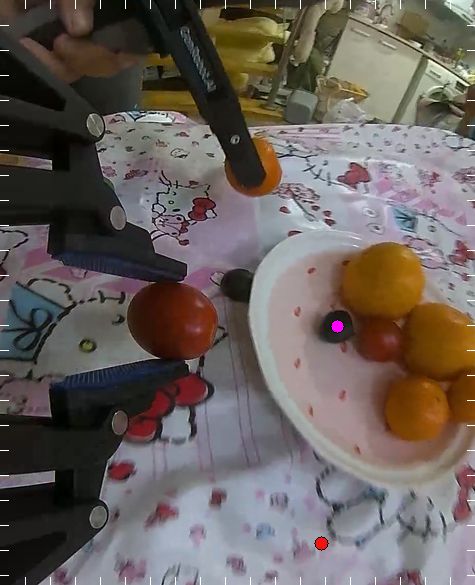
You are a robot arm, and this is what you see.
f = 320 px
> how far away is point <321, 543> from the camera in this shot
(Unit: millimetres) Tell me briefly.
114 mm from the camera.
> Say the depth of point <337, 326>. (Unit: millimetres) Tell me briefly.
Roughly 199 mm.
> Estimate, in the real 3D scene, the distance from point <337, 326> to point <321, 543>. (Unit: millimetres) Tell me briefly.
About 133 mm.
